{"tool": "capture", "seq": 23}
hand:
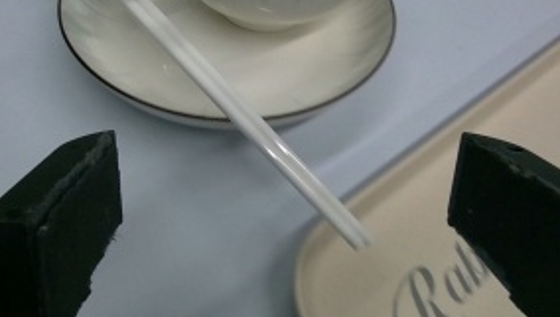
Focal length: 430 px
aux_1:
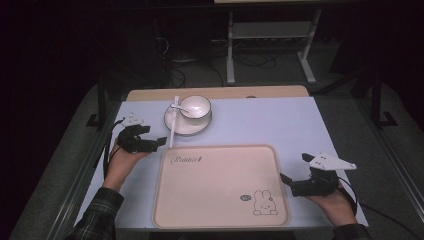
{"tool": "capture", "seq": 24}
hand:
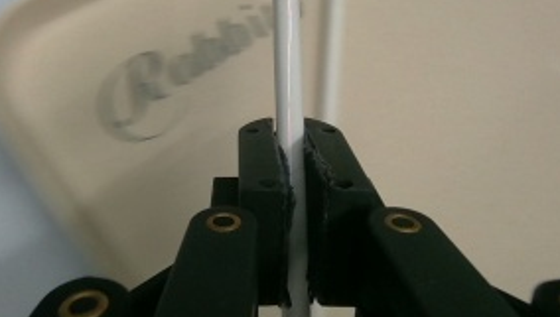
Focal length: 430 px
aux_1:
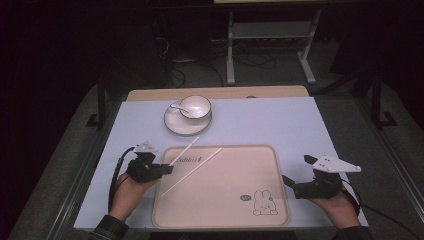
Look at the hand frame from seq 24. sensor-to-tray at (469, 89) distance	20 cm.
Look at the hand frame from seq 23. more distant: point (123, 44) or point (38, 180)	Point (123, 44).
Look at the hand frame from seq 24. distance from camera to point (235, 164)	16 cm.
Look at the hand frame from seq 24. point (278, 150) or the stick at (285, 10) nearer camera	Point (278, 150).
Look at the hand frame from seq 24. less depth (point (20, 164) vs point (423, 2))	Point (20, 164).
